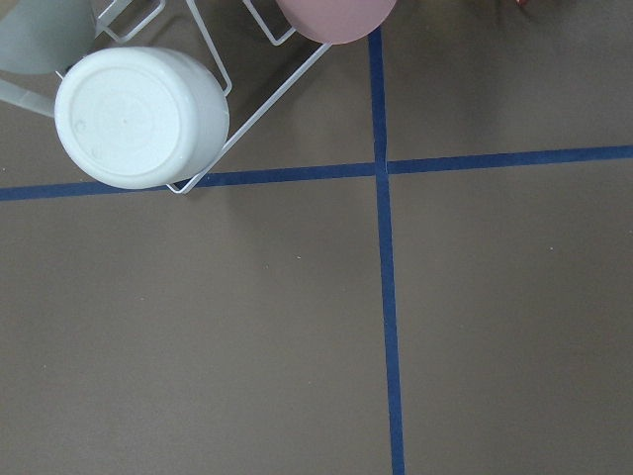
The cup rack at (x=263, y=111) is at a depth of 13.4 in.
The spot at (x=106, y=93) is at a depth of 7.2 in.
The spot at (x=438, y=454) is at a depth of 14.4 in.
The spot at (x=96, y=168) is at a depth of 7.5 in.
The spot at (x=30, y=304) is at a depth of 14.1 in.
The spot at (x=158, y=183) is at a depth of 7.8 in.
